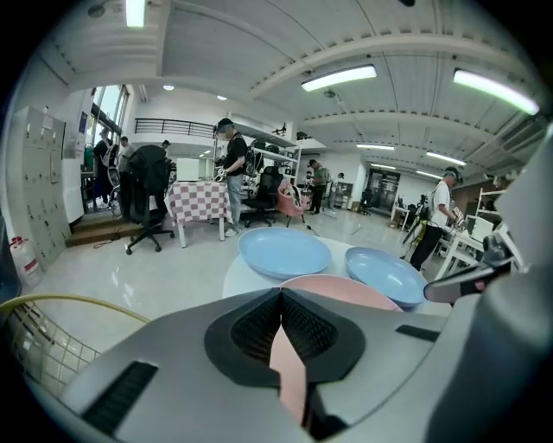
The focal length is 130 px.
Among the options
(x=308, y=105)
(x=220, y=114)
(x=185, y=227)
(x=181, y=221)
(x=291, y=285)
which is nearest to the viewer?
(x=291, y=285)

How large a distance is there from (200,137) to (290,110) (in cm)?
551.7

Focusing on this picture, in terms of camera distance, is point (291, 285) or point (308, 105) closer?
point (291, 285)

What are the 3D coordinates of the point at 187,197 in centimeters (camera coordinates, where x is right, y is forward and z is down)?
(-95.3, 119.9, -27.2)

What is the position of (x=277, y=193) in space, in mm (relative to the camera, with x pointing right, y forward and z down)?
(-15, 2465, -579)

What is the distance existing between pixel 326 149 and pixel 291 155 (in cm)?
309.2

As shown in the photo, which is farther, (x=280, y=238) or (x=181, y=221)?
(x=181, y=221)

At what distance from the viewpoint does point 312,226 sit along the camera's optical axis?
2654 mm

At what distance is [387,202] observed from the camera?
15.874 ft

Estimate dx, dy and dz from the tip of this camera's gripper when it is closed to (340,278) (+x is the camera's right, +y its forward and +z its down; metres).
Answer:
(0.108, 0.110, 0.049)

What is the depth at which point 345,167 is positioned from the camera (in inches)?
198.21

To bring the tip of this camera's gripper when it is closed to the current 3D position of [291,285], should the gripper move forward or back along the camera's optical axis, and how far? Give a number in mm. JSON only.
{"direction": "forward", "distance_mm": 103}

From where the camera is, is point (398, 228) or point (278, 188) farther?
point (398, 228)

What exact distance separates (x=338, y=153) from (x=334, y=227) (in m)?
4.18

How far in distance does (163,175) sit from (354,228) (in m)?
3.59

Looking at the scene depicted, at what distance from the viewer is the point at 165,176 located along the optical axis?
1.06 m

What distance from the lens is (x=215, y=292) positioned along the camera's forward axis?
87.3 centimetres

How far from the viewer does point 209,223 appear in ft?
6.87

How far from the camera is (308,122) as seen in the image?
3178 mm

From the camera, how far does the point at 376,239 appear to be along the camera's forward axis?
7.937 ft

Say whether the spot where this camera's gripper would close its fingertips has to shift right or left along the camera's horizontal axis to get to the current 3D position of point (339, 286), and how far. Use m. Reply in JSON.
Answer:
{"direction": "right", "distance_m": 0.106}

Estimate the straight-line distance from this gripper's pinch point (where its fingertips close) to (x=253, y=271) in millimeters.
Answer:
176

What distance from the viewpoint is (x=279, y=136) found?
8.221 ft

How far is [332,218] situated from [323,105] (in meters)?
2.89

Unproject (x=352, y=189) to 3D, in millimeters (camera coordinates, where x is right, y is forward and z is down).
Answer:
(3128, 5037, -1469)

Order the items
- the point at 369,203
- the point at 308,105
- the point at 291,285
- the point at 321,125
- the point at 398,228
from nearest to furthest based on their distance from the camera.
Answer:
the point at 291,285, the point at 308,105, the point at 321,125, the point at 398,228, the point at 369,203

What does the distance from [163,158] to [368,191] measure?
6.19 m
